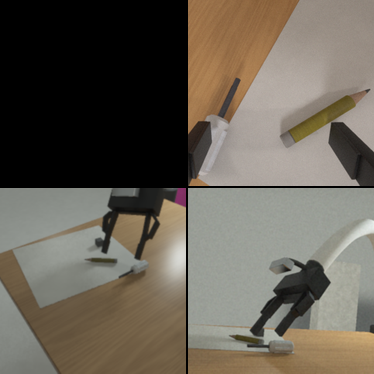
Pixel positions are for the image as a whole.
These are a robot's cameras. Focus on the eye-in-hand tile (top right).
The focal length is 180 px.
> Give me the range from the camera to the screwdriver at (218, 129). No need to be exact.
The screwdriver at (218, 129) sits 16 centimetres from the camera.
> So how far away from us is the marker at (321, 118) in this picture? No need to be exact.
The marker at (321, 118) sits 17 centimetres from the camera.
> Could you estimate how far the spot at (332, 14) is from the camera? No need to be exact.
From where the picture was taken, the spot at (332, 14) is about 24 centimetres away.
